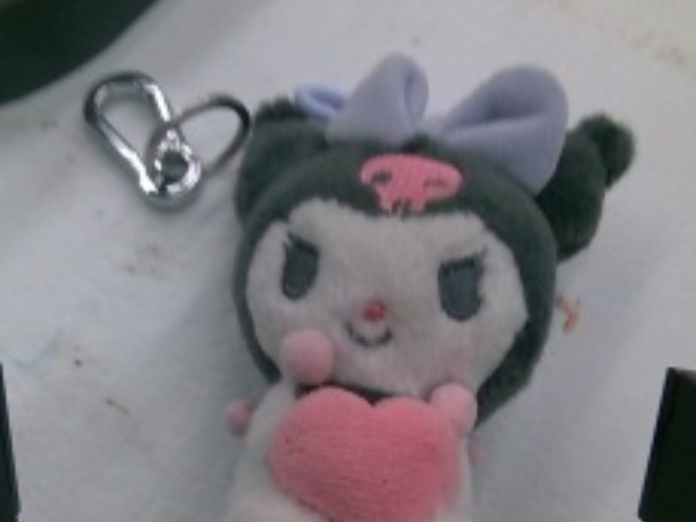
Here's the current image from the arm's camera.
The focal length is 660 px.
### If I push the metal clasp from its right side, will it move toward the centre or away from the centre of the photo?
away from the centre

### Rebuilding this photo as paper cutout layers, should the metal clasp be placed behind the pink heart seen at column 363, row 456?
yes

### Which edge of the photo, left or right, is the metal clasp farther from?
right

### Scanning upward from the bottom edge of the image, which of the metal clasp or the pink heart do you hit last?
the metal clasp

